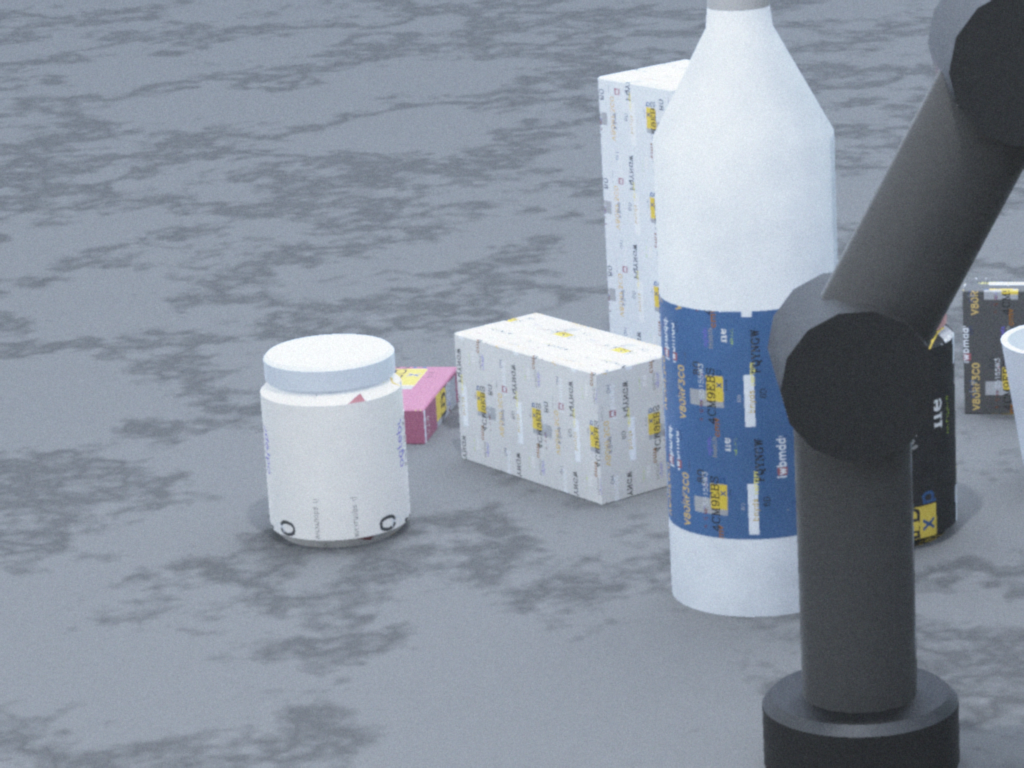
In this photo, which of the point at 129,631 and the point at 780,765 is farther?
the point at 129,631

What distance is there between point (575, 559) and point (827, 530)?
0.358m

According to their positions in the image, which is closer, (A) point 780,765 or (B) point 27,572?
(A) point 780,765

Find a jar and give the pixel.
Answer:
(334,441)

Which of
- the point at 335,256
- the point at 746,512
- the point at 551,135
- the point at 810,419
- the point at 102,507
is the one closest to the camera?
the point at 810,419

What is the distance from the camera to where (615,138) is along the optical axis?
2.024 metres

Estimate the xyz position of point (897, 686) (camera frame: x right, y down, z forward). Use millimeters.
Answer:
(163, 128, 1412)

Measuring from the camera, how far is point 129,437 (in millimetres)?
2001

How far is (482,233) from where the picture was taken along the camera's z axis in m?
2.476

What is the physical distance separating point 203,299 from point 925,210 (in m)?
1.045

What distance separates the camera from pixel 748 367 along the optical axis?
1.602 metres

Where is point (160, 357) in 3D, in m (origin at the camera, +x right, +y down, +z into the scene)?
(-0.230, -0.017, 2.179)

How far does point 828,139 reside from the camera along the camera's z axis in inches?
62.89

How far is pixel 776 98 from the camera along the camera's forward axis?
5.190 ft

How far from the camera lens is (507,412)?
6.152 feet

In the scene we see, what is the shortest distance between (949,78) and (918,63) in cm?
173.6

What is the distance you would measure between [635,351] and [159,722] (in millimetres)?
416

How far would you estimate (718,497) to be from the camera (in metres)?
1.625
